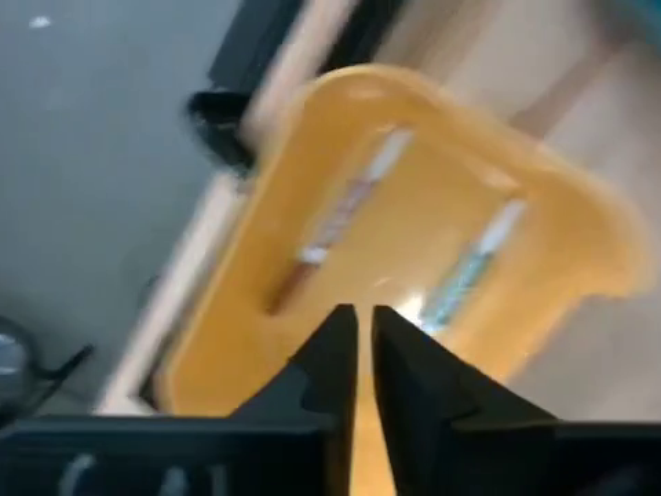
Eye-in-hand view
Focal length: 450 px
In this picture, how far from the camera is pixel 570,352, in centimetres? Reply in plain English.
Looking through the camera, pixel 570,352 is about 24.5cm away.

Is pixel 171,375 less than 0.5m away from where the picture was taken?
yes

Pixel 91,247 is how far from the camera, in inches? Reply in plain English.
From the lens, pixel 91,247 is about 54.8in away.

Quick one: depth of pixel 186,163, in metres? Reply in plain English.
Pixel 186,163 appears at a camera distance of 1.224m.

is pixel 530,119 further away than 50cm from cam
no

